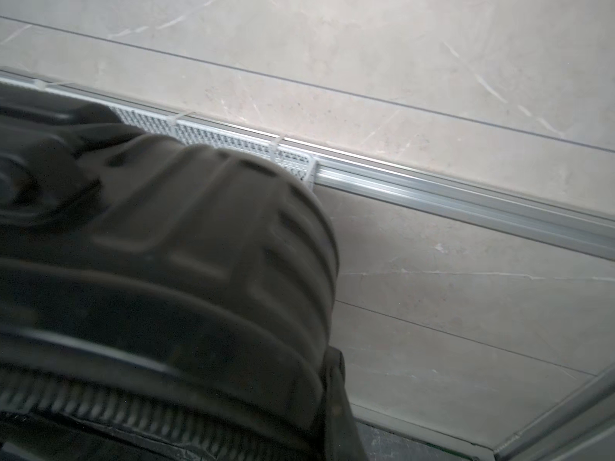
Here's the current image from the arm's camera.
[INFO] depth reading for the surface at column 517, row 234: 26.3 centimetres.
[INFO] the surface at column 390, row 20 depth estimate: 22.4 centimetres.
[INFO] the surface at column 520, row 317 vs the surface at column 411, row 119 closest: The surface at column 411, row 119.
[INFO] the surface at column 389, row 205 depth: 28.2 centimetres.
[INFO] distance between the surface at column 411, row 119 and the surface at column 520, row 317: 26.8 centimetres.
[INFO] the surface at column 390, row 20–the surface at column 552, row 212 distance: 23.6 centimetres.
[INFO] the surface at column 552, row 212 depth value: 25.3 centimetres.
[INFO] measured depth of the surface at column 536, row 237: 26.0 centimetres.
